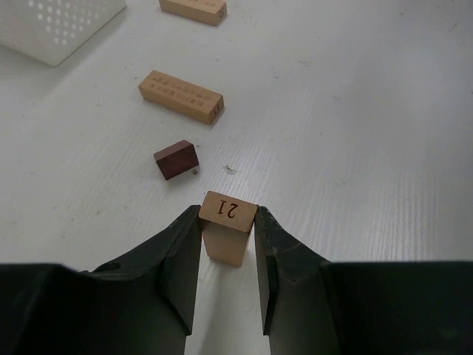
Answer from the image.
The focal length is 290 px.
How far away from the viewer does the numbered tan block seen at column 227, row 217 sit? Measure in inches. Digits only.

5.1

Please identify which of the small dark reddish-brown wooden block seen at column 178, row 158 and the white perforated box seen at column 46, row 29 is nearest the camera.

small dark reddish-brown wooden block

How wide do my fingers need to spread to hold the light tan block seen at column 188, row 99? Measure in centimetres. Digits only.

2.7

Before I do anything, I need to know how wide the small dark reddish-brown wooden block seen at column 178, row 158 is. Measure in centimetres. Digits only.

2.9

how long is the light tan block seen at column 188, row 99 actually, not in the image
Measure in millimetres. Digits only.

76

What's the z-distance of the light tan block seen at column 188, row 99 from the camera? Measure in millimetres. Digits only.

248

